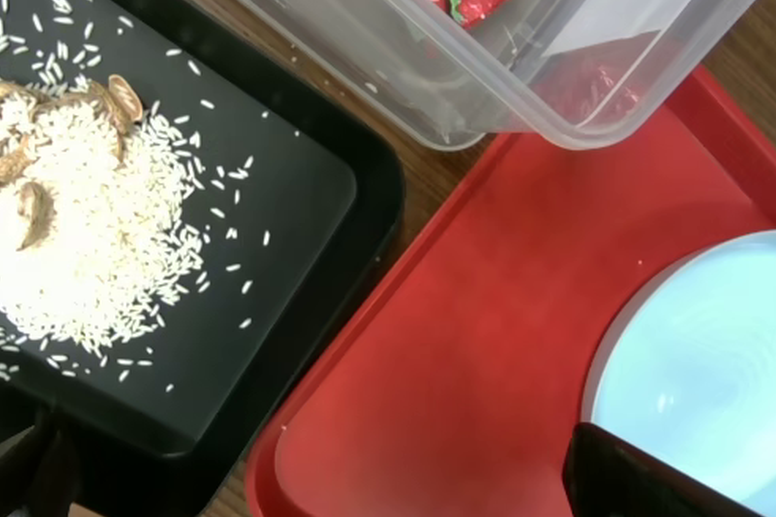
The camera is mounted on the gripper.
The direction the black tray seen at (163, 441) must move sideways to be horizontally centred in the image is right.
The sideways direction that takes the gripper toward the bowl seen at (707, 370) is right.
